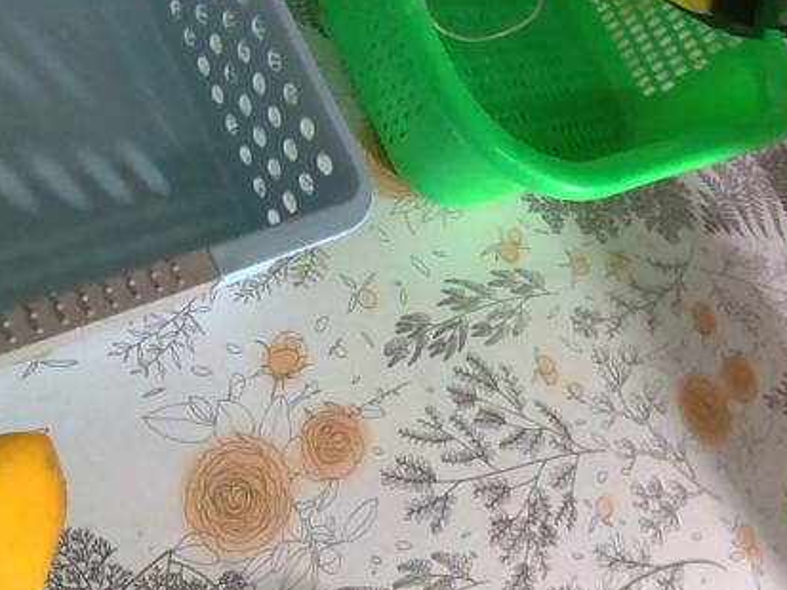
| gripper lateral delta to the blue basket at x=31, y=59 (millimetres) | left by 159 |
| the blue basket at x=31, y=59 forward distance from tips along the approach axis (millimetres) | 223 |
